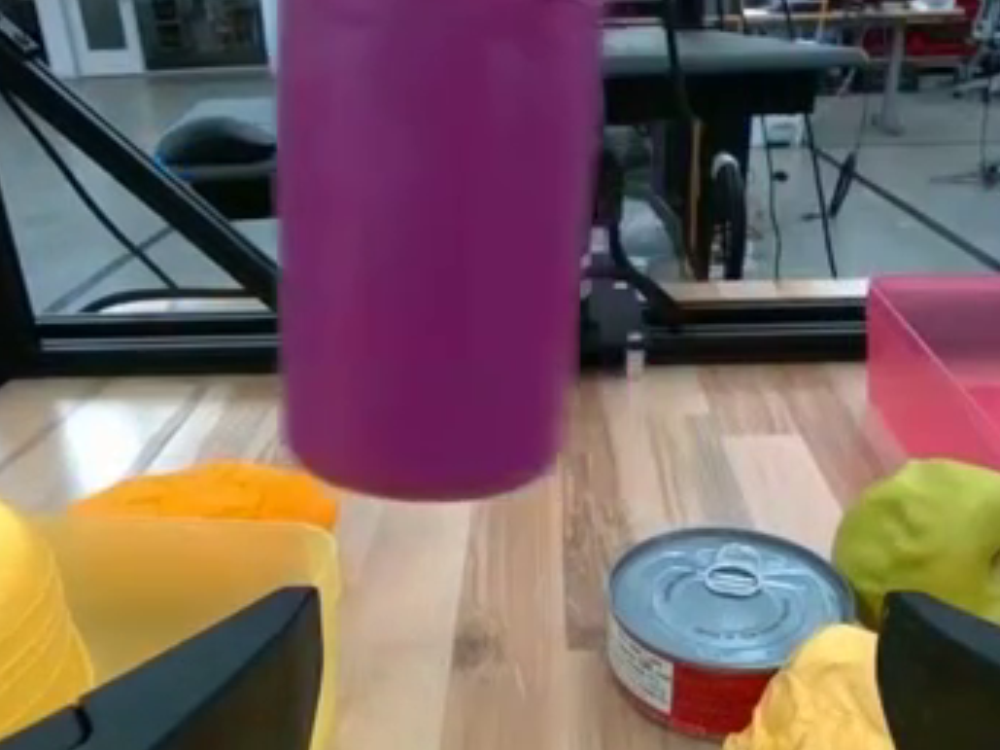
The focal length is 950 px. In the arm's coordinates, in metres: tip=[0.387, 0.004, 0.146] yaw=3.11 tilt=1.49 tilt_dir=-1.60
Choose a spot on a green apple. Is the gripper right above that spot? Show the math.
Green apple: at (948, 553)
Spot straight below the gripper: below the picture
Error right in the picture ~ 0.126 m
Error up in the picture ~ 0.172 m
Picture right, in the arm's axes = (cos(yaw), sin(yaw)) = (cos(3.11), sin(3.11)) = (-1.000, 0.032)
Picture up, in the arm's axes = (-sin(yaw), cos(yaw)) = (-0.032, -1.000)
Move = error right * picture right + error up * picture up = 0.126 * (-1.000, 0.032) + 0.172 * (-0.032, -1.000) = (-0.132, -0.168) m
Target = tip + move = (0.387, 0.004) + (-0.132, -0.168) = (0.255, -0.164) m
Length of the move = sqrt((-0.132)**2 + (-0.168)**2) = 0.214 m
Lined up (within 0.02 m)? 0.214 >= 0.02, so no
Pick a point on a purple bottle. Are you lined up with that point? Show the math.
Purple bottle: at (438, 217)
Spot straight below the gripper: below the picture
Error right in the picture ~ -0.025 m
Error up in the picture ~ 0.102 m
Picture right, in the arm's axes = (cos(yaw), sin(yaw)) = (cos(3.11), sin(3.11)) = (-1.000, 0.032)
Picture up, in the arm's axes = (-sin(yaw), cos(yaw)) = (-0.032, -1.000)
Move = error right * picture right + error up * picture up = -0.025 * (-1.000, 0.032) + 0.102 * (-0.032, -1.000) = (0.022, -0.103) m
Target = tip + move = (0.387, 0.004) + (0.022, -0.103) = (0.409, -0.099) m
Length of the move = sqrt(0.022**2 + (-0.103)**2) = 0.105 m
Lined up (within 0.02 m)? 0.105 >= 0.02, so no
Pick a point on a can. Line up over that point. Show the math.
Can: at (715, 623)
Spot straight below the gripper: below the picture
Error right in the picture ~ 0.052 m
Error up in the picture ~ 0.178 m
Picture right, in the arm's axes = (cos(yaw), sin(yaw)) = (cos(3.11), sin(3.11)) = (-1.000, 0.032)
Picture up, in the arm's axes = (-sin(yaw), cos(yaw)) = (-0.032, -1.000)
Move = error right * picture right + error up * picture up = 0.052 * (-1.000, 0.032) + 0.178 * (-0.032, -1.000) = (-0.058, -0.176) m
Target = tip + move = (0.387, 0.004) + (-0.058, -0.176) = (0.329, -0.172) m
Length of the move = sqrt((-0.058)**2 + (-0.176)**2) = 0.185 m
Lined up before the move (within 0.02 m)? 0.185 >= 0.02, so no
